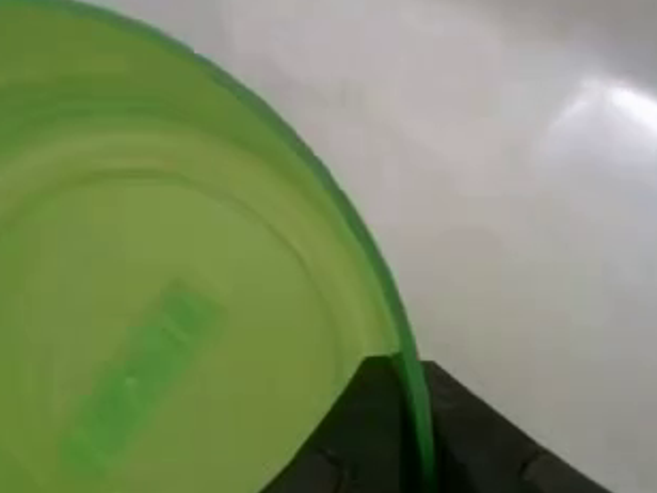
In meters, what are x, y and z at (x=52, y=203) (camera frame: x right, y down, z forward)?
(-0.057, -0.009, 0.144)

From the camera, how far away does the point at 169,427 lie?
0.145 metres

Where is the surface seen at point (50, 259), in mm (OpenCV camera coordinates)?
(-59, 3, 146)

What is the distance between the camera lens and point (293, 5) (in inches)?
8.98

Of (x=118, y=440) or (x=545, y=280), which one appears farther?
(x=545, y=280)

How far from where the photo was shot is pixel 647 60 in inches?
7.03

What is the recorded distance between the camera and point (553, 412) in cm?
18.1

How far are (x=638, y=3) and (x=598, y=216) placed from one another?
57 millimetres

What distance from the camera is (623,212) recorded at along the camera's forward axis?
0.584ft

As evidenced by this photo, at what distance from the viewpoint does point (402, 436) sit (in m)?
0.079

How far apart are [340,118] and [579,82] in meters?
0.071

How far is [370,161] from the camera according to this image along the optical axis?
212mm

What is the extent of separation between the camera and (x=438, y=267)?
19.9cm

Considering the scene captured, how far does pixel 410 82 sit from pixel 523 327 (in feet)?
0.260

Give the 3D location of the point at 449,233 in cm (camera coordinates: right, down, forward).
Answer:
(3.5, -0.4, 19.9)

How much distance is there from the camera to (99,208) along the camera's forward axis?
0.143 m

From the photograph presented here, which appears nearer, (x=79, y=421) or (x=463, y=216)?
(x=79, y=421)

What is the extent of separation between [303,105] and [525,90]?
2.76 inches

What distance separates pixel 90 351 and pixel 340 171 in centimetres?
9.9

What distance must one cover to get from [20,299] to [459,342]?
114 millimetres
